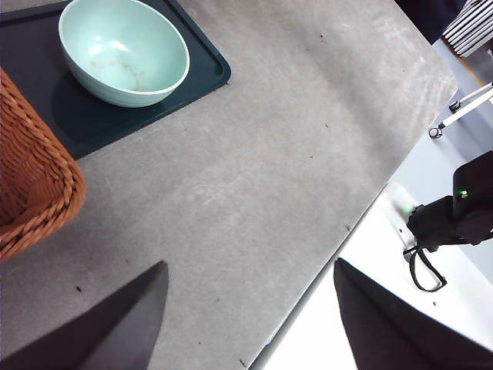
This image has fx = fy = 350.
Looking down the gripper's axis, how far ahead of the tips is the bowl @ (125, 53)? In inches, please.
Around 12.7 inches to go.
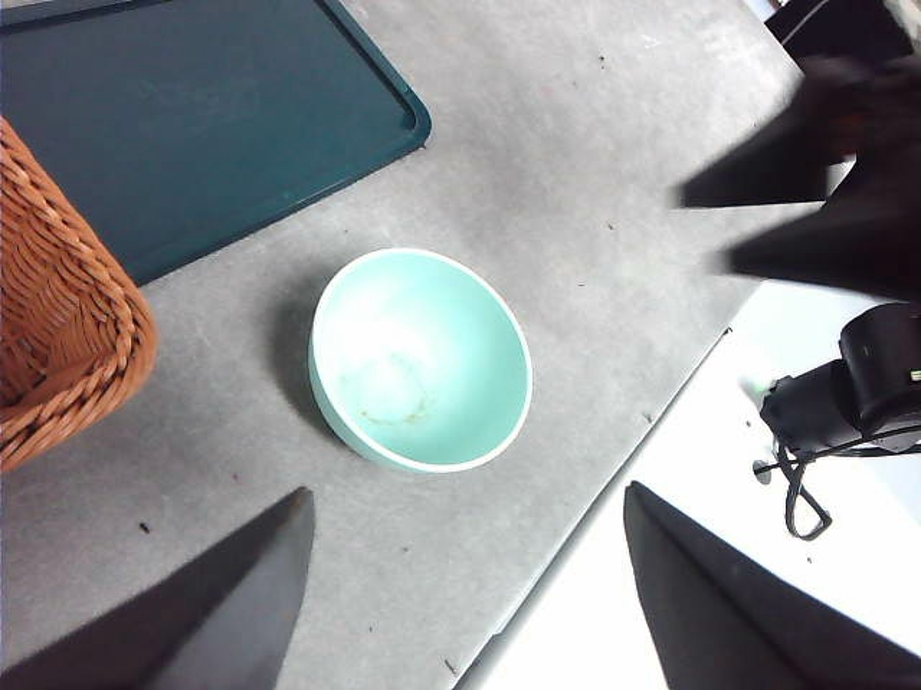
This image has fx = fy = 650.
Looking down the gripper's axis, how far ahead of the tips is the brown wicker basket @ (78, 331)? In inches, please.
Around 5.7 inches to go.
